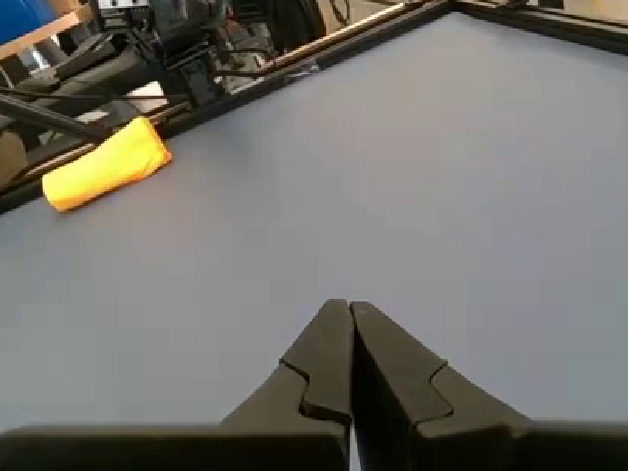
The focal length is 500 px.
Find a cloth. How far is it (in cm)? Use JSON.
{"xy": [132, 152], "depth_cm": 62.9}
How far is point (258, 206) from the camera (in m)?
0.447
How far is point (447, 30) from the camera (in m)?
0.651
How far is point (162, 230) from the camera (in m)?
0.483
